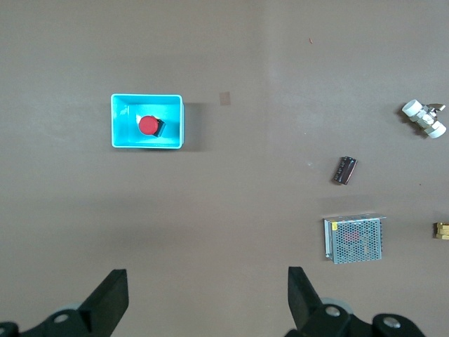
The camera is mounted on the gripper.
Does the red button at x=149, y=124 stretch wider than 93 millimeters? Answer yes or no.
No
Give me the depth of the red button at x=149, y=124. Answer in mm. Roughly is fine.
544 millimeters
